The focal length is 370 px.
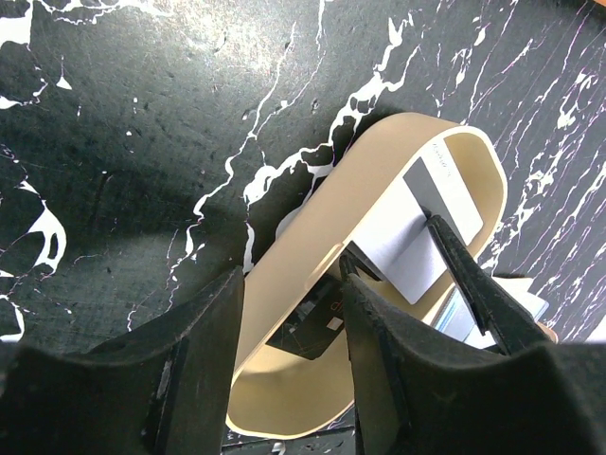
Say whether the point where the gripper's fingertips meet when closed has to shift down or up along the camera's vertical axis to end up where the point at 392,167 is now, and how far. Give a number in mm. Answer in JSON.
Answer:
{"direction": "up", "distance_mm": 45}

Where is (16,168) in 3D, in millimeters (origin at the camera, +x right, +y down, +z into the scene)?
(-95, -21, 125)

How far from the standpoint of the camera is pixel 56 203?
0.14 meters

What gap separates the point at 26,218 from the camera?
13.3cm

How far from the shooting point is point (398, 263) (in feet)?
0.63

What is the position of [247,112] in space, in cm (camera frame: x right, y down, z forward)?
(-2.0, -4.9, 15.6)

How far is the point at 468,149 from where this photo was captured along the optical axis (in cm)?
18.1

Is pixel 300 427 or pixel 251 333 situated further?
pixel 300 427

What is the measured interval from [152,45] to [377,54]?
0.10 metres

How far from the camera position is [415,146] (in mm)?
154

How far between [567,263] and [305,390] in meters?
0.37

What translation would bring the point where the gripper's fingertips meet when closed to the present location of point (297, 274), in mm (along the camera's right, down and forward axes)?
(3, 0, 13)

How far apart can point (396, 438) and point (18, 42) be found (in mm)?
146

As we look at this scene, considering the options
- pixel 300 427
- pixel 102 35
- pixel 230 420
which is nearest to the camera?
pixel 102 35

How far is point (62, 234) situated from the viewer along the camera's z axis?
142mm

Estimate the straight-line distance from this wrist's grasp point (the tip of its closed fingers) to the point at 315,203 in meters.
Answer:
0.04

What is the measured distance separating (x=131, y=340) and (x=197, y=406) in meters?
0.02

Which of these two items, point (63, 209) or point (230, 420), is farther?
point (230, 420)

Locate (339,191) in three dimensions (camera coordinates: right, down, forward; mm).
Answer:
(20, -17, 168)

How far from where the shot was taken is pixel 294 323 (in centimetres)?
22.1

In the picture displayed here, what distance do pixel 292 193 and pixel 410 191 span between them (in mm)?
57

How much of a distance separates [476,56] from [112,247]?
213mm

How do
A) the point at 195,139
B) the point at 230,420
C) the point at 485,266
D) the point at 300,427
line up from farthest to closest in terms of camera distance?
the point at 485,266, the point at 300,427, the point at 230,420, the point at 195,139

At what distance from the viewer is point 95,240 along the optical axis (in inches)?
5.87

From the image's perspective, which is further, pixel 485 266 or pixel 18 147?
pixel 485 266

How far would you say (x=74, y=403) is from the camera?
42mm

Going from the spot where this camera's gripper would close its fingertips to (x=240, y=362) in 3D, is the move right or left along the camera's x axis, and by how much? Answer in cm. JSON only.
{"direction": "left", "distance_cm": 2.3}
